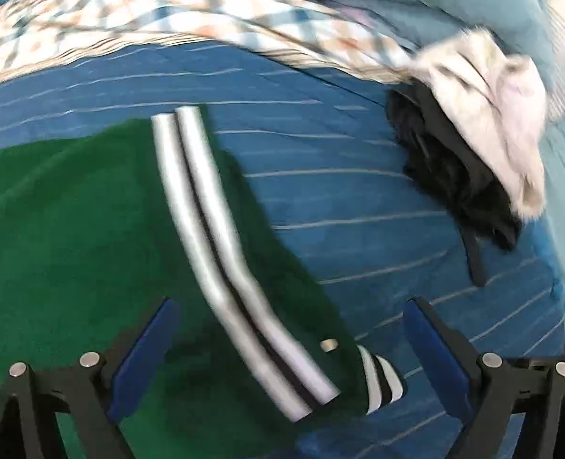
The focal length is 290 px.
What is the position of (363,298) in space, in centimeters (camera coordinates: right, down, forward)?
(7.3, 6.3, 25.1)

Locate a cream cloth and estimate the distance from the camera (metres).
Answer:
[491,96], 0.283 metres

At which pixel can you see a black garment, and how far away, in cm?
(443, 168), 30.4 cm

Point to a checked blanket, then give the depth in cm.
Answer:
[153, 1], 35.6 cm

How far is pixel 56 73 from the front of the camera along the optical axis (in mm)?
296

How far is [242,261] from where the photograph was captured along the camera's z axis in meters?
0.230

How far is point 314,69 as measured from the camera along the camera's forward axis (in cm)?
39.5

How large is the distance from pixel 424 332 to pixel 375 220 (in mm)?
217

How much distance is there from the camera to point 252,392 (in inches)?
7.16

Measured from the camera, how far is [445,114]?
31.8 cm

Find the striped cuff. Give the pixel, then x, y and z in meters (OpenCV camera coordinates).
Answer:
[377,382], at (0.073, 0.121, 0.197)

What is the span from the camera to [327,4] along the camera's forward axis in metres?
0.403

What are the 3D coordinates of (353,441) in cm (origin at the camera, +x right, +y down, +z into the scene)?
(5.6, 17.5, 18.7)

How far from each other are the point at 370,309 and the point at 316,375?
0.085 m

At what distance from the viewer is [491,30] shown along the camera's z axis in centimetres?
31.5

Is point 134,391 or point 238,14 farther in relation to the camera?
point 238,14

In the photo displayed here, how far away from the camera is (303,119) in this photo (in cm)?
34.5

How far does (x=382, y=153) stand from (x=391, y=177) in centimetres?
3.7

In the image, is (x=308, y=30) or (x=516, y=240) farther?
(x=308, y=30)

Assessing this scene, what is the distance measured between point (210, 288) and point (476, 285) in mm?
296

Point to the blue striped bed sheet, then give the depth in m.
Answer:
[382,196], 0.315 m

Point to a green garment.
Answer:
[63,234]

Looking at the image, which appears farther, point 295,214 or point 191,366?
point 295,214
